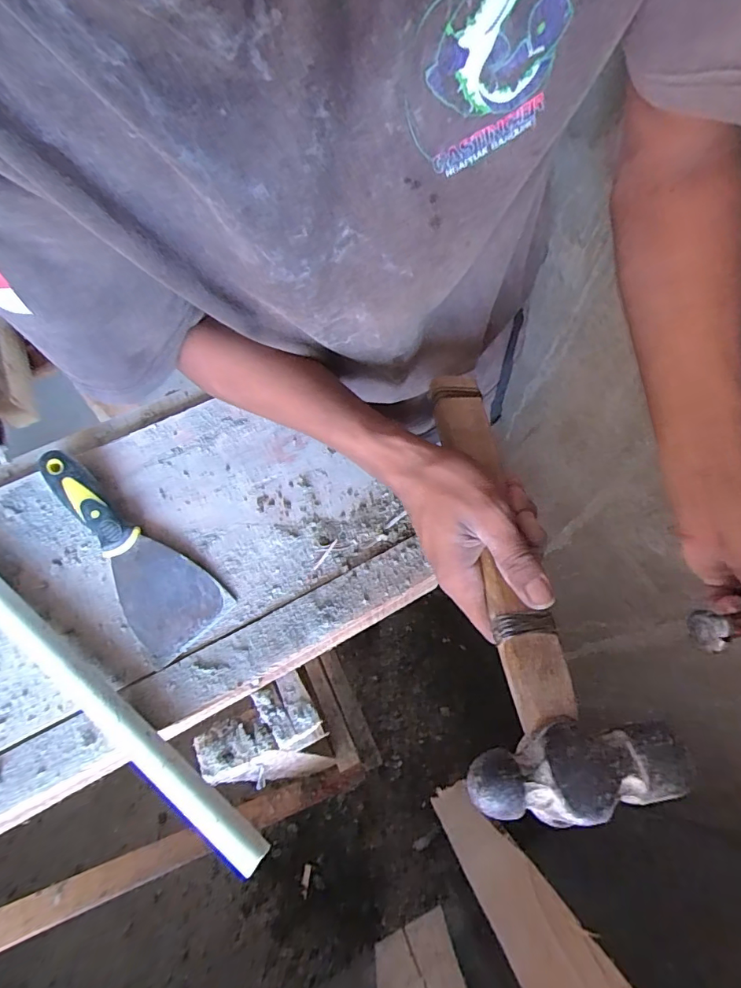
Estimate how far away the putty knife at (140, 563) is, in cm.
36.7
